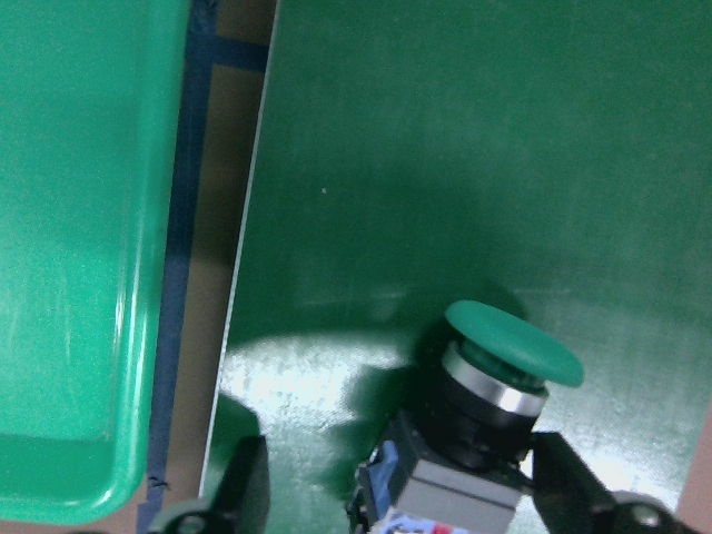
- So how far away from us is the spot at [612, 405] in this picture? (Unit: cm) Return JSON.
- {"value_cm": 15.8}
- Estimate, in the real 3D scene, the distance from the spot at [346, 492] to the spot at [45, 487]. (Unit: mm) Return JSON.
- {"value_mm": 125}
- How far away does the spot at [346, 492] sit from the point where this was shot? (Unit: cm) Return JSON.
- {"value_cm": 15.5}
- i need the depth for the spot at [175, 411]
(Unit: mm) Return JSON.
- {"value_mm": 216}
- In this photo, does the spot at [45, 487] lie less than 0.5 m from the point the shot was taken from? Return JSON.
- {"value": true}
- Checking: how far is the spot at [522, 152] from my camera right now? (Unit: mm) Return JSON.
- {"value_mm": 142}
